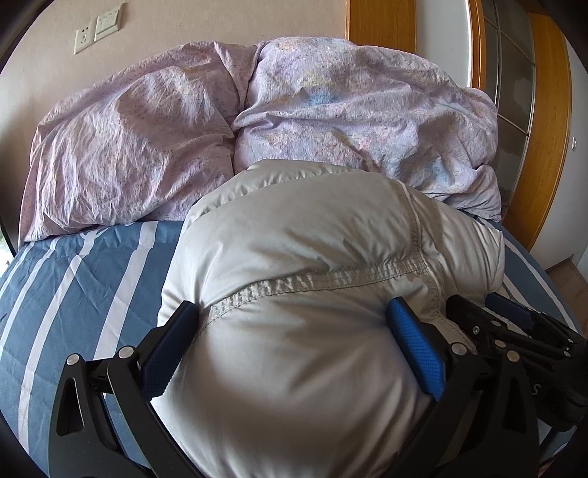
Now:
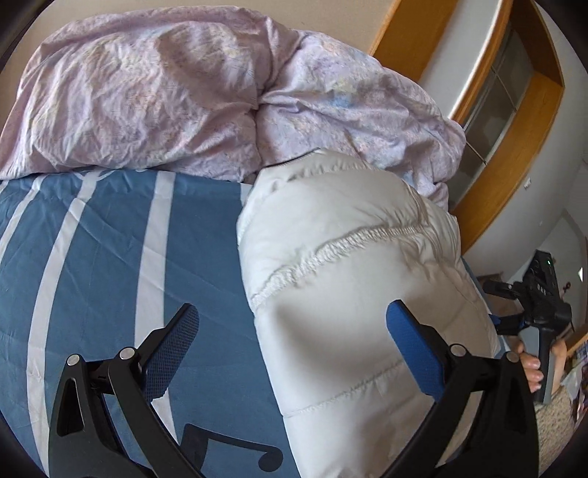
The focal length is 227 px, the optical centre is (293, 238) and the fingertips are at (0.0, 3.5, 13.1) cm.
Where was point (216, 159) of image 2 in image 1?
[189, 200]
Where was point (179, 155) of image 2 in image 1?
[153, 203]
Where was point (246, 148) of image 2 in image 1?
[218, 181]
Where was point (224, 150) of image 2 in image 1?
[195, 189]
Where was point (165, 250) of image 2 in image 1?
[131, 299]
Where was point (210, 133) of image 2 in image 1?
[177, 175]
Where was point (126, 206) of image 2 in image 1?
[111, 259]
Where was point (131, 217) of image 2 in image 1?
[112, 269]
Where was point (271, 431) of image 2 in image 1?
out of view
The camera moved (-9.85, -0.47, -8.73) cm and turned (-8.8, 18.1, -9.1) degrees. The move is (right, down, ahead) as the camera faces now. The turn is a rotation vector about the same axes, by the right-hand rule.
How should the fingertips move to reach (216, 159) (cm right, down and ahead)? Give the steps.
Same point in image 1: (189, 200)
Lens distortion: small
Without the rotation = (189, 200) rotated by (8.8, -18.1, 9.1) degrees = (88, 121)
Disparity in x = 88 − 216 = -128 px
Pixels from centre = 88 − 293 = -205 px
Depth = (focal length × move right − pixels from centre × move ahead) ÷ disparity = (227 × (-9.85) − (-205) × (-8.73)) ÷ (-128) = (-2235.95 − 1789.65) ÷ (-128) = -4025.6 ÷ (-128) = 31.4 cm
Right of the camera ≈ -11.6 cm
Down from the camera ≈ -12.0 cm
Offset = (right, down, depth) − fingertips = (-11.6, -12.0, 31.4) − (0.0, 3.5, 13.1) = (-11.6, -15.5, 18.3) cm
If I closed now, would that point be between the fingertips? no
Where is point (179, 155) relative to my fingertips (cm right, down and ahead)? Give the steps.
Same point in image 1: (153, 203)
Lens distortion: too large to triangulate
Depth by eye ≈ 27.7 cm
Right of the camera ≈ -16.1 cm
Down from the camera ≈ -11.8 cm
Offset = (right, down, depth) − fingertips = (-16.1, -11.8, 27.7) − (0.0, 3.5, 13.1) = (-16.1, -15.3, 14.6) cm
If I closed now, would that point be between the fingertips? no
